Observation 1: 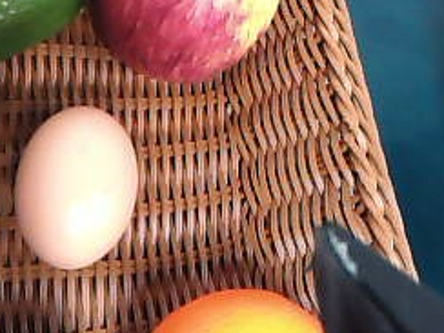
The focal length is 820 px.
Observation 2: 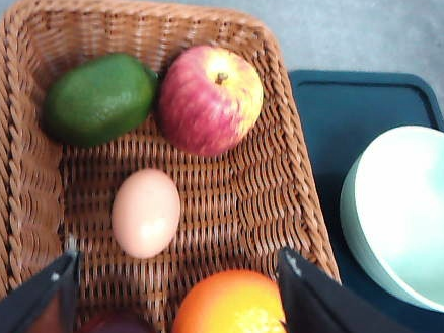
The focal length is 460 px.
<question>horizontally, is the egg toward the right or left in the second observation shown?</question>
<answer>left</answer>
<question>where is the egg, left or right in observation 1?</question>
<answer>left</answer>
